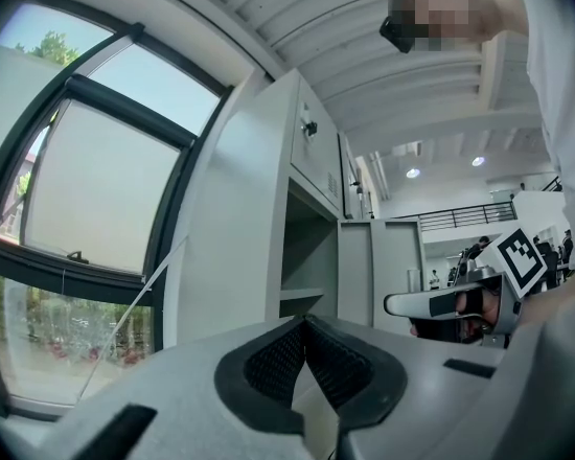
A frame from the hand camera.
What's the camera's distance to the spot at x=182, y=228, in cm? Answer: 59.2 centimeters.
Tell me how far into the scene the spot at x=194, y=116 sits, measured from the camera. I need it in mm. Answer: 895 millimeters.
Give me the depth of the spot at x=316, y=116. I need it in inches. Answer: 17.9 inches.
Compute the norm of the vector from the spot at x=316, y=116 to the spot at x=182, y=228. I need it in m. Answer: 0.653 meters.
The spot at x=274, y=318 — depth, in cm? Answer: 20.7 centimeters.
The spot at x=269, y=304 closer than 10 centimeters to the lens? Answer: No.
